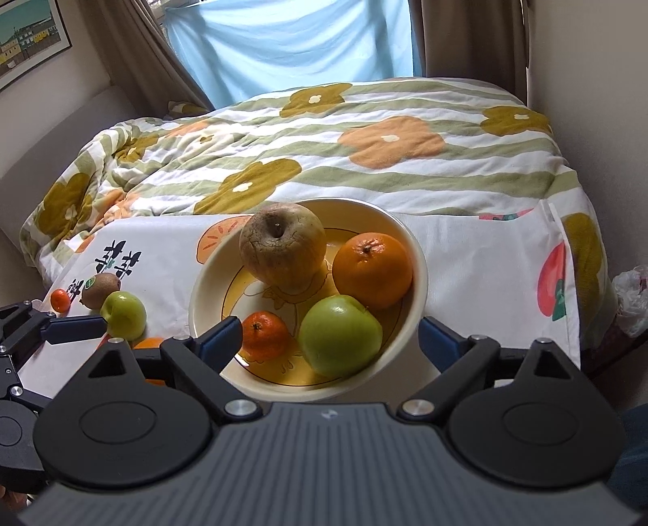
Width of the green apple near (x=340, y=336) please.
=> 5.0 cm.
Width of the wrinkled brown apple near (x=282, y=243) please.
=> 6.9 cm.
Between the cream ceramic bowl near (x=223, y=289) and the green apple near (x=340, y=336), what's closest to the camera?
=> The green apple.
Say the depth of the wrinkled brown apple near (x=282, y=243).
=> 22.6 cm.
